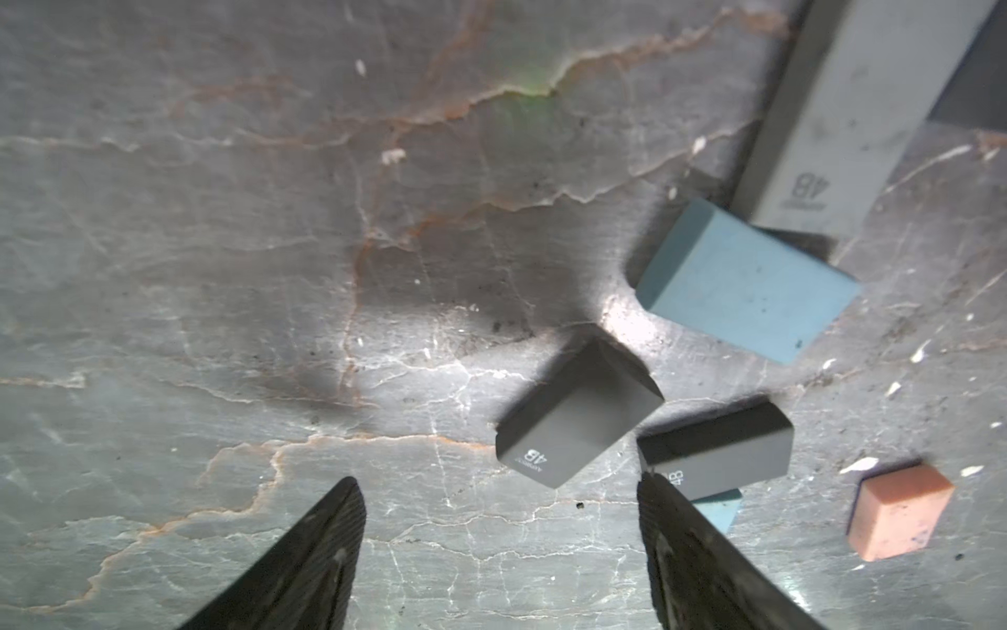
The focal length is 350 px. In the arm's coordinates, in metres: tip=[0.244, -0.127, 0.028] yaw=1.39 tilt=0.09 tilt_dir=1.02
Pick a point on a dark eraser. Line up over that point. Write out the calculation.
Dark eraser: at (577, 420)
Going straight down, the gripper lands at: (499, 467)
Gap right in the image ≈ 0.021 m
Gap up in the image ≈ 0.018 m
Image right, in the arm's axes = (cos(yaw), sin(yaw)) = (cos(1.39), sin(1.39)) = (0.180, 0.984)
Image up, in the arm's axes = (-sin(yaw), cos(yaw)) = (-0.984, 0.180)
Move = gap right * image right + gap up * image up = 0.021 * (0.180, 0.984) + 0.018 * (-0.984, 0.180) = (-0.014, 0.024) m
New position = tip + move = (0.244, -0.127) + (-0.014, 0.024) = (0.230, -0.103) m
Length of the move = sqrt((-0.014)^2 + 0.024^2) = 0.028 m
Lined up already (within 0.02 m)? 0.028 >= 0.02, so no
